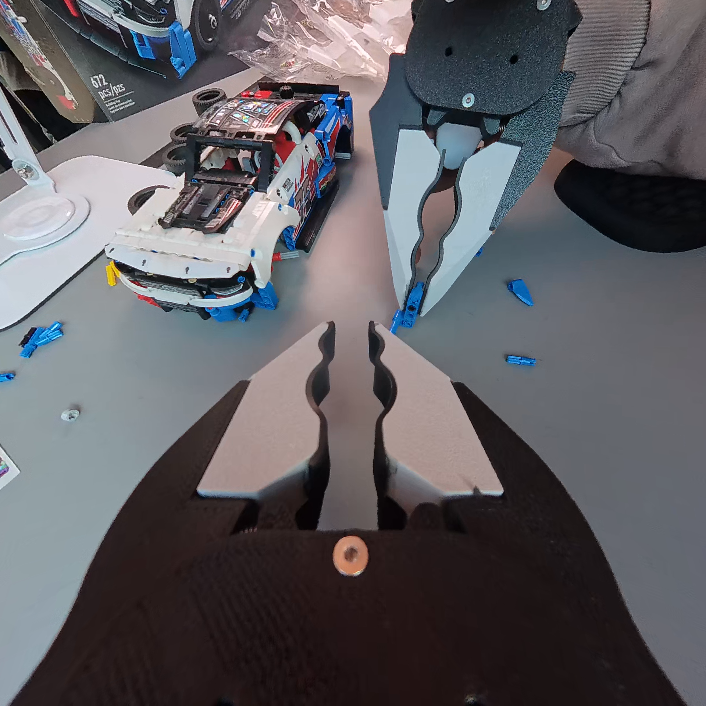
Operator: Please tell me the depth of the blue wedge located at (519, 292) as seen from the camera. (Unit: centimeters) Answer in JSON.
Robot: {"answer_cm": 21.2}
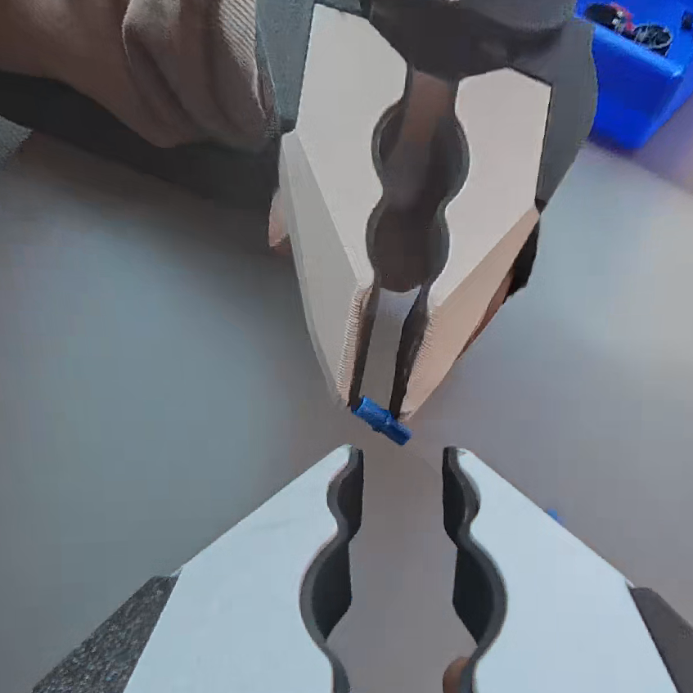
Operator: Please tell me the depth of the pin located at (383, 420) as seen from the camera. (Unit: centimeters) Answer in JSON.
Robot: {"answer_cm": 15.1}
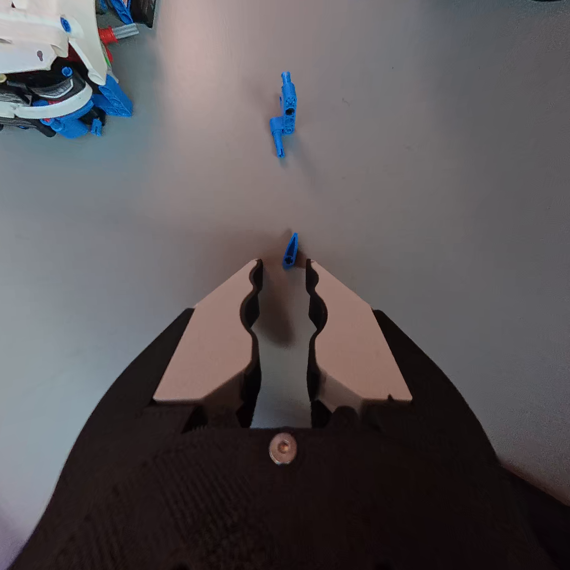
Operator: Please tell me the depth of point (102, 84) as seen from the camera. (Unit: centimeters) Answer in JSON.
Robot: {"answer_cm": 13.5}
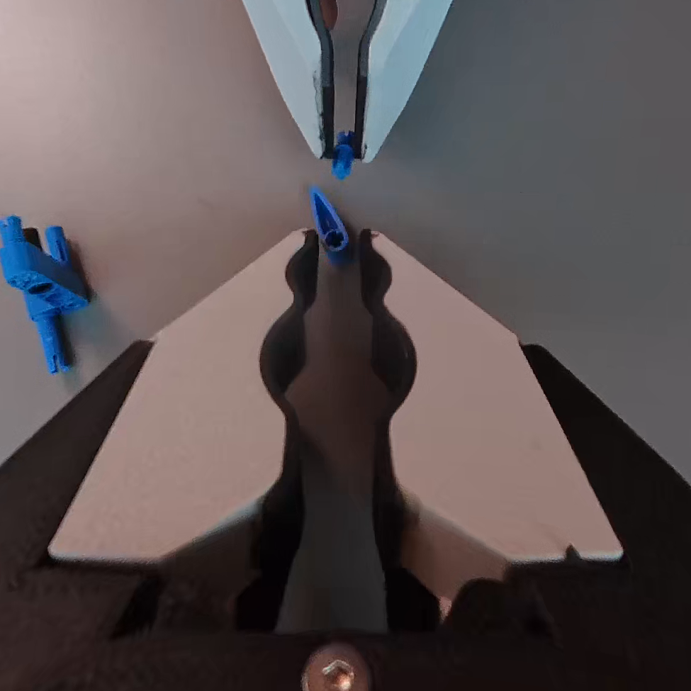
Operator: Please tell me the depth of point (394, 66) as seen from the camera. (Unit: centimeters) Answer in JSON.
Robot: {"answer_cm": 12.1}
